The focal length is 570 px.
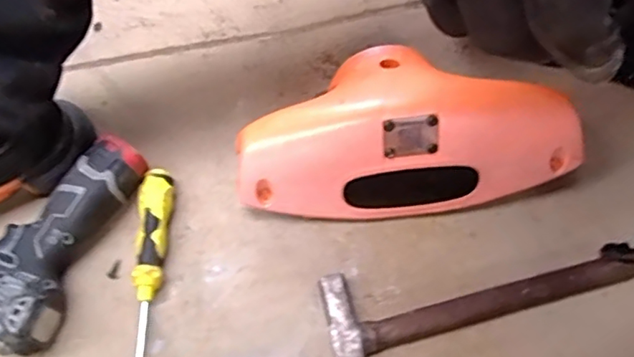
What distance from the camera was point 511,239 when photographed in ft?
1.76

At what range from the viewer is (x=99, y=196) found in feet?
1.64

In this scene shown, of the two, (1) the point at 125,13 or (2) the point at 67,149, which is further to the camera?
(1) the point at 125,13

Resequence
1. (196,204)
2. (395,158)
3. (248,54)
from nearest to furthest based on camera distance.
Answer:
1. (395,158)
2. (196,204)
3. (248,54)

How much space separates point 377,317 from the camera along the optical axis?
1.640 ft

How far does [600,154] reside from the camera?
565mm

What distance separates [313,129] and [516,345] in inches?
9.90

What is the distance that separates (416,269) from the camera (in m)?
0.52

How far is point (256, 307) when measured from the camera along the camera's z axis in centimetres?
50.3

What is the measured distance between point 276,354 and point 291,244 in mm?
99

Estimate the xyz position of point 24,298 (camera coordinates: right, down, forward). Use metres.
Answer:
(-0.234, 0.096, 0.448)

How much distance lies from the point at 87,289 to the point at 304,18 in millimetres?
365

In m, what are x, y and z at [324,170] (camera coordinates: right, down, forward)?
(0.006, -0.006, 0.488)

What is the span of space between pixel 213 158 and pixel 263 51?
13.9cm

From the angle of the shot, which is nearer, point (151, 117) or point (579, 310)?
point (579, 310)

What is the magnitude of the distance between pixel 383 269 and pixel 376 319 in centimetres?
4.5

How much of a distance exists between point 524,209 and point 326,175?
0.20 meters

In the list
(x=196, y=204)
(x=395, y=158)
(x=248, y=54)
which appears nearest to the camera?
(x=395, y=158)

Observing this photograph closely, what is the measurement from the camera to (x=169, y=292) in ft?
1.66

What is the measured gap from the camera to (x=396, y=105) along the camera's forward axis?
477mm

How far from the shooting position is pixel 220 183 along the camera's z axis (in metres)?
0.55

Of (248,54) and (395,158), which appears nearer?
(395,158)

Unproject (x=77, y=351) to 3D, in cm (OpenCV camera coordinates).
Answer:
(-20.7, 14.9, 48.3)
